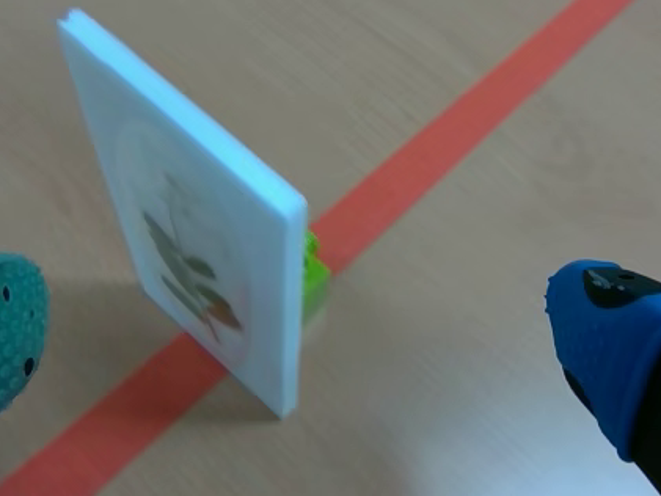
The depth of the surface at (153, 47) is 25.4 centimetres.
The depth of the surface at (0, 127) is 23.0 centimetres.
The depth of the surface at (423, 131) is 23.6 centimetres.
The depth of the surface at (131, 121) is 11.2 centimetres.
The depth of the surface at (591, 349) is 9.8 centimetres.
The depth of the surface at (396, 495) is 16.6 centimetres.
